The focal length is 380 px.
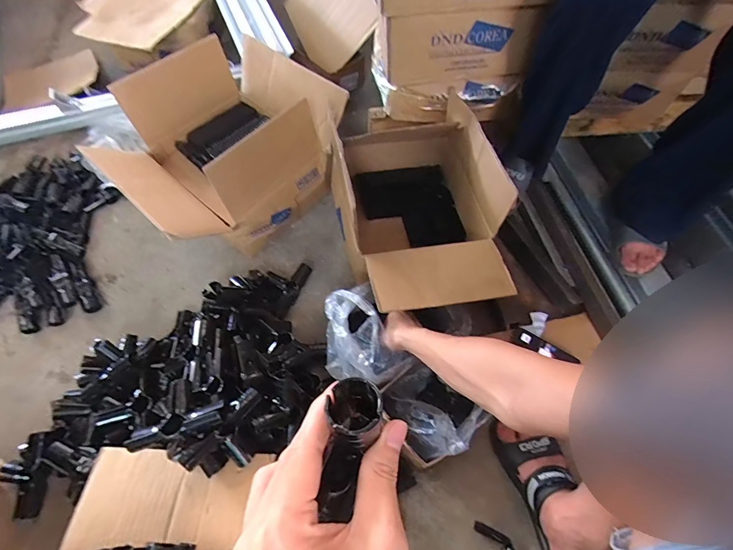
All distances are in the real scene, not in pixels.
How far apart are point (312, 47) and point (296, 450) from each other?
1.274 metres

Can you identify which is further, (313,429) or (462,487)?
(462,487)

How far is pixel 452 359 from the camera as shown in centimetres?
50.5

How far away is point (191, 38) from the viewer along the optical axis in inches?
45.49

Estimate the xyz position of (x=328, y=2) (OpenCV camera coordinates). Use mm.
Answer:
(-110, -799, 1104)

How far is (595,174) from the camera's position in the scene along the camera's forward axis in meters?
0.985

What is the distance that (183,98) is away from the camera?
0.871m

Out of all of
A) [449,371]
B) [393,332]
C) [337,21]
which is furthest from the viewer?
[337,21]

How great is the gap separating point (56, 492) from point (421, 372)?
660mm

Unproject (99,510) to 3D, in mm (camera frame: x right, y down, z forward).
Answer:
(-366, 324, 517)

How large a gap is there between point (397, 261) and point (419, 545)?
480 mm

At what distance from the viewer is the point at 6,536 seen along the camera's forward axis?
0.597 metres

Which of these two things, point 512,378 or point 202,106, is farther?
point 202,106

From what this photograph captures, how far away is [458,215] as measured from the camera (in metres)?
0.925

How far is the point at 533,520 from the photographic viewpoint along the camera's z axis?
62.3cm

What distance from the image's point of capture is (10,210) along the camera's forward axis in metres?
0.836

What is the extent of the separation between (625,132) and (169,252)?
116.4 cm

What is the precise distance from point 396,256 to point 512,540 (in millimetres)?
524

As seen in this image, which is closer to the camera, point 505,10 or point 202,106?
point 505,10

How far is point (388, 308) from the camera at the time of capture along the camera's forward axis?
66.0cm

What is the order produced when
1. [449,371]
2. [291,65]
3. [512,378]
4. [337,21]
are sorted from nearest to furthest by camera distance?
1. [512,378]
2. [449,371]
3. [291,65]
4. [337,21]

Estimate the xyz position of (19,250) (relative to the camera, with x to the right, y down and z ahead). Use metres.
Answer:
(-0.731, -0.052, 0.794)

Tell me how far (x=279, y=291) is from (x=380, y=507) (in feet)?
2.103
